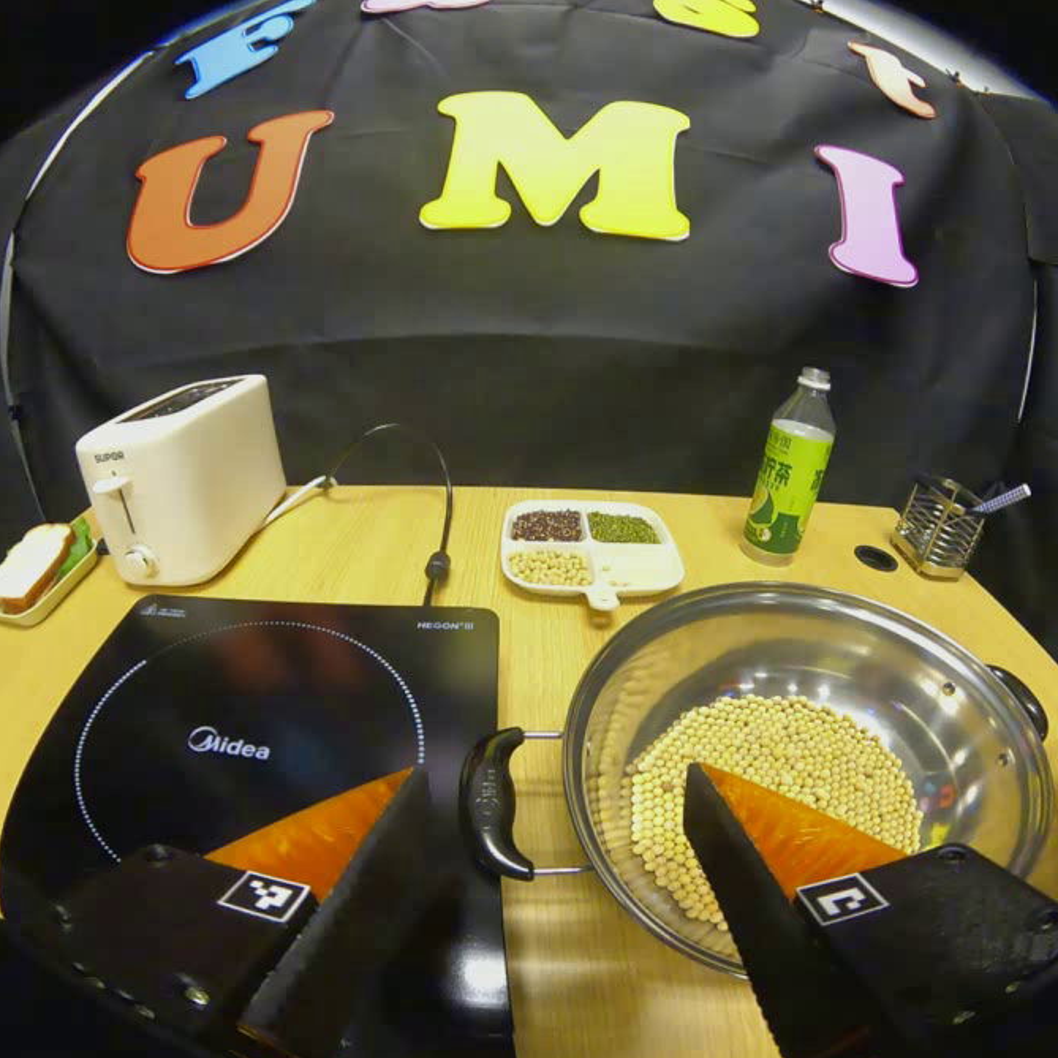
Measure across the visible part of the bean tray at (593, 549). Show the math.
Actual size ≈ 15.0 cm
Edge pixels: (500, 555), (680, 555)
Apparent size = 680 - 500 = 180 px
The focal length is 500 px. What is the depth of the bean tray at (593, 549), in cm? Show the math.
Depth = focal length * actual size / apparent size = 500 * 15.0 / 180 = 41.7 cm
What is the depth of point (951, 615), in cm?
41.0
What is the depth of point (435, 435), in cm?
60.8
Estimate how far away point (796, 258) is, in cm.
50.6
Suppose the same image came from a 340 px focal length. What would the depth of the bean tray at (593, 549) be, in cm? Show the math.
Depth = focal length * actual size / apparent size = 340 * 15.0 / 180 = 28.3 cm
